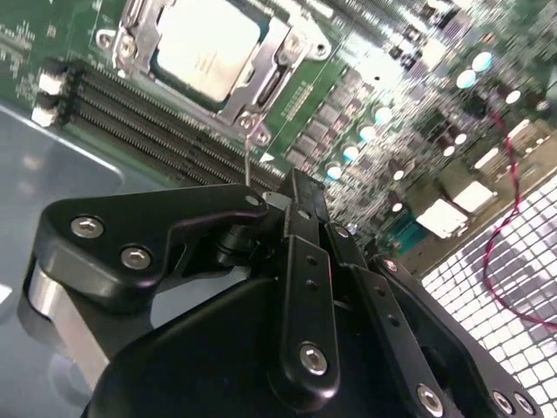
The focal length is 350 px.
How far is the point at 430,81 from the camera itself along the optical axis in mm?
175

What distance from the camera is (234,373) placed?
2.46 inches

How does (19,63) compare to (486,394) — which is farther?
(19,63)

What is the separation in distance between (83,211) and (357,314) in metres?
0.071

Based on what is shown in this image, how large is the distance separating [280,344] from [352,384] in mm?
19

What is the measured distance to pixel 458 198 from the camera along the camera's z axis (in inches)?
7.07

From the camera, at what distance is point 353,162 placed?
20.4cm

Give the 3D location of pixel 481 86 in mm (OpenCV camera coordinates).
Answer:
(104, -61, 173)

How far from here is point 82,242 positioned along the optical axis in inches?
2.67

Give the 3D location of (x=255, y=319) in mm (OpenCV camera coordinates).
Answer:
(-5, 25, 76)

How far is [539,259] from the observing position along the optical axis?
143 mm

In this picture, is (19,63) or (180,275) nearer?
(180,275)

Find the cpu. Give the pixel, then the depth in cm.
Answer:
(204, 45), 16.7 cm

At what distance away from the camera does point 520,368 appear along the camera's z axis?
0.430ft

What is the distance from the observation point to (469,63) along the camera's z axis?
0.546 feet

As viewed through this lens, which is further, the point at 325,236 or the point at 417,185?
the point at 417,185

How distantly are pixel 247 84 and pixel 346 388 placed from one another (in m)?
0.150

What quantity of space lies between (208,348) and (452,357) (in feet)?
0.223
